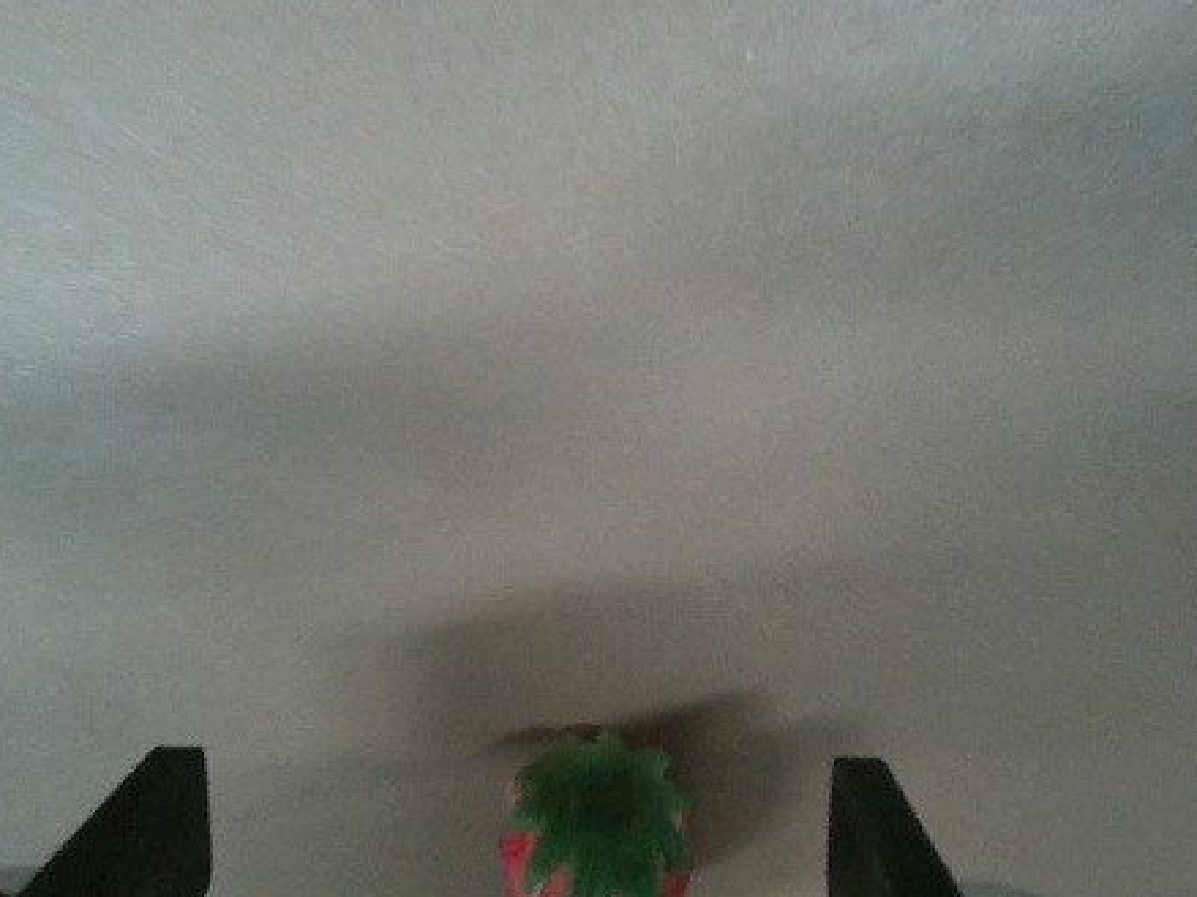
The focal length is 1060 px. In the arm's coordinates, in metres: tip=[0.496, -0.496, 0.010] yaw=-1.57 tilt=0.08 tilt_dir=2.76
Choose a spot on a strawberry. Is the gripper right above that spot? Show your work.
Strawberry: at (593, 841)
Going straight down, the gripper lands at: (520, 817)
Error right in the image ≈ 0.011 m
Error up in the image ≈ -0.001 m
Image right, in the arm's axes = (cos(yaw), sin(yaw)) = (cos(-1.57), sin(-1.57)) = (0.001, -1.000)
Image up, in the arm's axes = (-sin(yaw), cos(yaw)) = (1.000, 0.001)
Move = error right × image right + error up × image up = 0.011 × (0.001, -1.000) + (-0.001) × (1.000, 0.001) = (-0.001, -0.011) m
Goal = tip + move = (0.496, -0.496) + (-0.001, -0.011) = (0.495, -0.507) m
Distance to move = √((-0.001)² + (-0.011)²) = 0.011 m
Lined up (within 0.02 m)? 0.011 < 0.02, so yes
